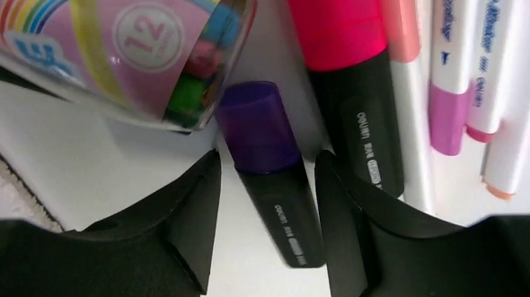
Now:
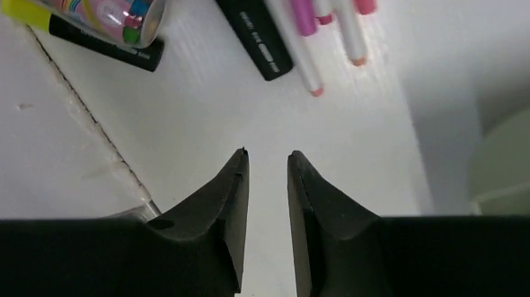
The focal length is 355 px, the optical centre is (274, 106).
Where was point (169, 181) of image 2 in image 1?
hidden
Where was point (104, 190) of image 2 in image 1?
out of view
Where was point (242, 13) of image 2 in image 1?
[361, 114]
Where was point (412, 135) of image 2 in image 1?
hidden
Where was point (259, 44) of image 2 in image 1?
[369, 160]
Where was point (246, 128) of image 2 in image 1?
hidden
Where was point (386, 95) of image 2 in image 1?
hidden
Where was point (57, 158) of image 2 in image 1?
out of view
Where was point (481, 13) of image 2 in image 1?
out of view
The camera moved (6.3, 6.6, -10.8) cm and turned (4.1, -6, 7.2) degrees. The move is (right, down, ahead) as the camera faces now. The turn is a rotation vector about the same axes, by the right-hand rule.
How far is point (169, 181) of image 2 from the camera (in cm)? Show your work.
Match in image 1: hidden, so can't triangulate
Depth by eye ≈ 30.9 cm
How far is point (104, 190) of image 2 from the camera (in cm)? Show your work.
Match in image 1: out of view, so can't triangulate
Depth by eye ≈ 31.0 cm
